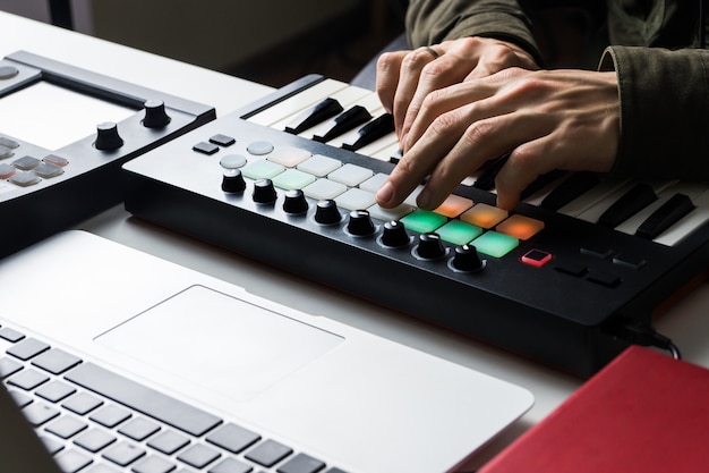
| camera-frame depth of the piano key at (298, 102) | 41.8 inches |
